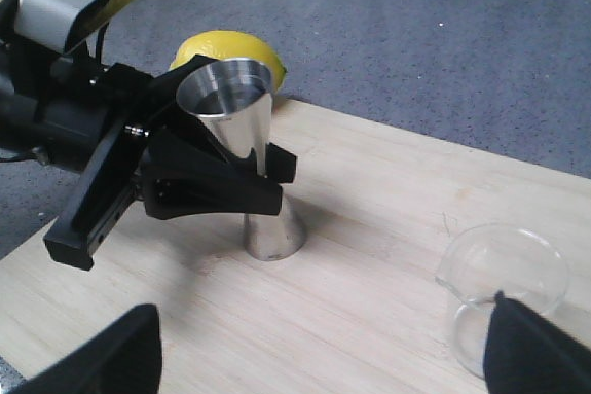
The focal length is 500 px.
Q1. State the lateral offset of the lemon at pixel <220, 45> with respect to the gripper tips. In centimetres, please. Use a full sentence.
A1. The side-to-side move that centers the gripper on the lemon at pixel <220, 45> is 8.1 cm left.

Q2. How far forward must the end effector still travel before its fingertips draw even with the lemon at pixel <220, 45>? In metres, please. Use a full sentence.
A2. The approach-axis offset between the TCP and the lemon at pixel <220, 45> is 0.306 m.

